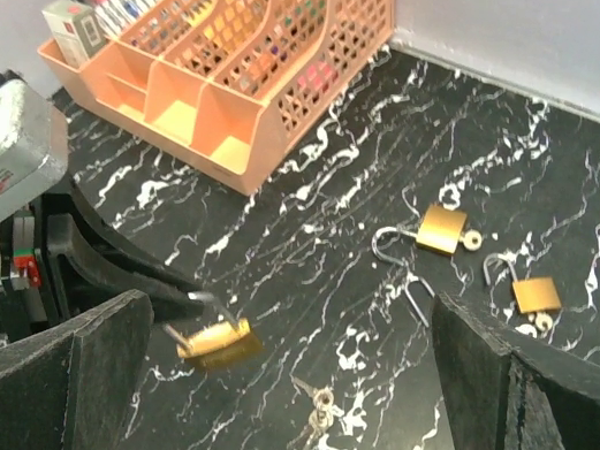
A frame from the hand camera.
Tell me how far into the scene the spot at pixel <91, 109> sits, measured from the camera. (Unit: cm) 68.3
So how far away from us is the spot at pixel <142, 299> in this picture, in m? 0.146
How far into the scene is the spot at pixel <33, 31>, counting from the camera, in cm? 72.2
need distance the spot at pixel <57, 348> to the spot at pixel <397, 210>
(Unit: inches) 18.3
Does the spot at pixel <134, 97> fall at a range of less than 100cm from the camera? yes
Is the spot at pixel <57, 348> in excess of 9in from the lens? no
